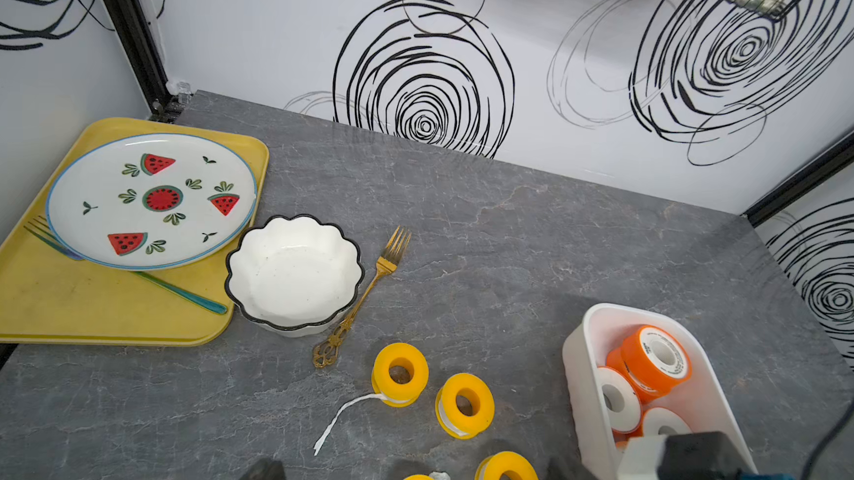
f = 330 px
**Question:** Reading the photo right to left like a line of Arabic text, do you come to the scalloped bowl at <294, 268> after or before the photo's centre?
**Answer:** after

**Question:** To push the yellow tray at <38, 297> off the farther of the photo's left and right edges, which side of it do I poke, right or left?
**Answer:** left

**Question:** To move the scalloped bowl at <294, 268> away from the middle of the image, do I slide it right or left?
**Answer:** left

